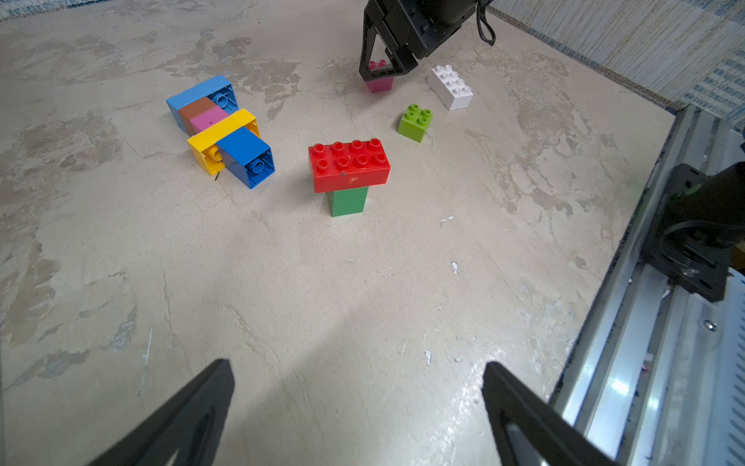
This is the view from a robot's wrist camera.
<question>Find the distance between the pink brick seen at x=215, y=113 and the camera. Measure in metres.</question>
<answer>roughly 0.249 m</answer>
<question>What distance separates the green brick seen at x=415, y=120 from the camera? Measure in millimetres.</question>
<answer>roughly 301 mm</answer>
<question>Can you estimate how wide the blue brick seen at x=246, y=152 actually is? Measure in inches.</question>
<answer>roughly 1.7 in</answer>
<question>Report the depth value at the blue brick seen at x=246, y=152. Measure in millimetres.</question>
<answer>roughly 231 mm</answer>
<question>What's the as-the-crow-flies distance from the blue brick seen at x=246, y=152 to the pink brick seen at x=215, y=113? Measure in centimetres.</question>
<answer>roughly 5.7 cm</answer>
